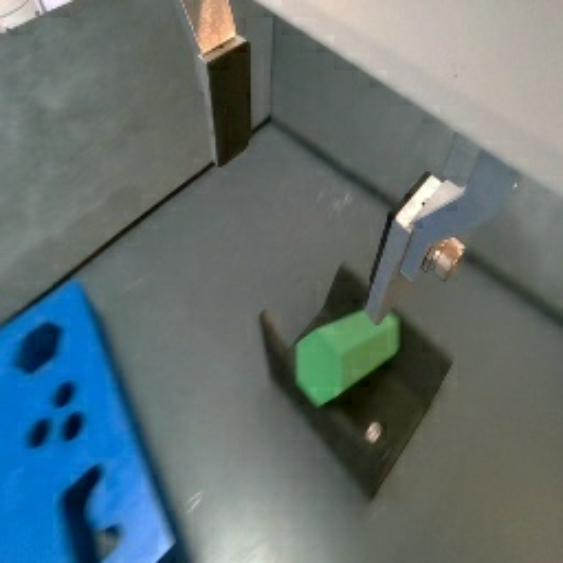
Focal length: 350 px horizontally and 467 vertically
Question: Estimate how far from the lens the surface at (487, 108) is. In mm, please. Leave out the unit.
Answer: 62

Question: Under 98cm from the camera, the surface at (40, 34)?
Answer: yes

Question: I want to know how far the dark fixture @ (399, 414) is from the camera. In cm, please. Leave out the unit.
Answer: 29.2

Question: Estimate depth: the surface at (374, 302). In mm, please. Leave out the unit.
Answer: 126

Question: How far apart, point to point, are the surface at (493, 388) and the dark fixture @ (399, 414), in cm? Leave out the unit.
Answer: 9.0

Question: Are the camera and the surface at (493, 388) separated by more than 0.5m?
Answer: no

